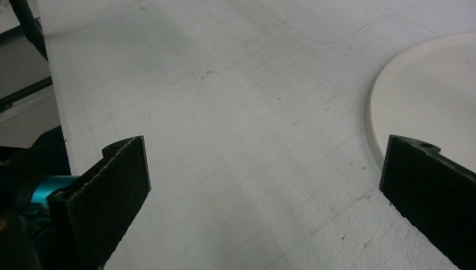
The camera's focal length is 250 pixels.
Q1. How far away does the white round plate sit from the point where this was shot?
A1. 19.7 centimetres

